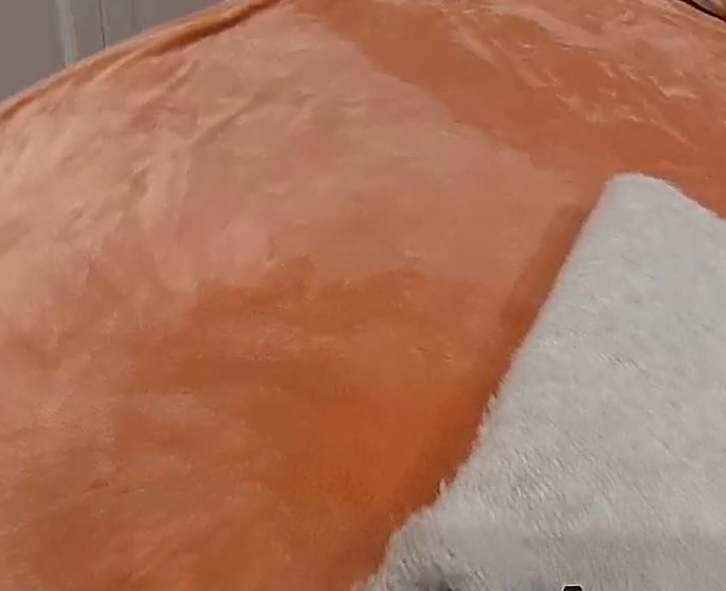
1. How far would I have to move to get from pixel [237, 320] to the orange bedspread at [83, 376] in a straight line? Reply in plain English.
Around 0.048 m, point to point.
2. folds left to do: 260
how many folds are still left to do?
260 folds
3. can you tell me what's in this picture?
a plush orange blanket is spread out, with a fluffy white piece of fabric on the right side.
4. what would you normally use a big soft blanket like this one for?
keeping warm
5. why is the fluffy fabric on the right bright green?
it isn't green, the fluffy fabric on the right is white.
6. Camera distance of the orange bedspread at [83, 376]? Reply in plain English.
About 0.172 m from the camera.
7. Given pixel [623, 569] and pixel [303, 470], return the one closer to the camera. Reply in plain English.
Closer: pixel [623, 569]
